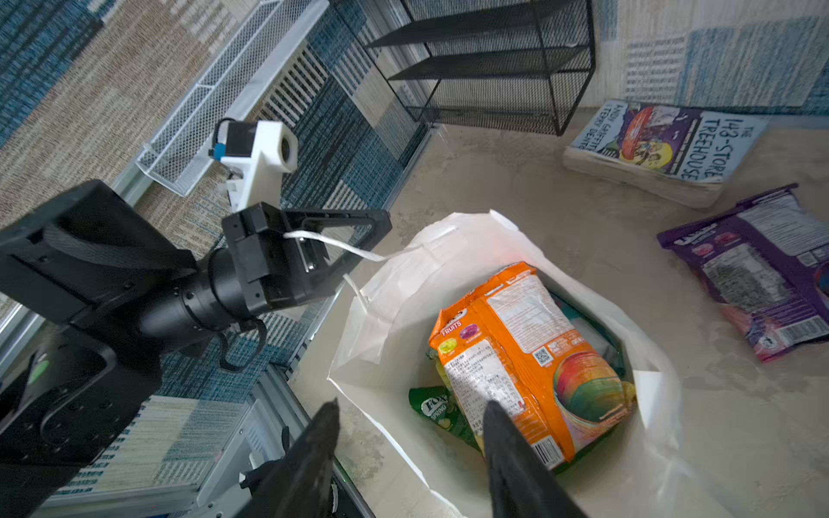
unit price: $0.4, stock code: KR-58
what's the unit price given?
The unit price is $0.4.
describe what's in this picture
A wrist-camera view of an open white bag holding an orange packet over some green packaging, with a black robot arm on the left, and a purple packet, a printed block and a black mesh rack around it.
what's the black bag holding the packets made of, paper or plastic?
The bag is white, material unclear.
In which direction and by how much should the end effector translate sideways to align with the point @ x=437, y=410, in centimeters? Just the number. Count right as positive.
3.4
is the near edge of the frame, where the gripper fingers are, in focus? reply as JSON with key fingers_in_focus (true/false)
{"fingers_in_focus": false}
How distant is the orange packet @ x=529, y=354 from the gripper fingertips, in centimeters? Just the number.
17.8
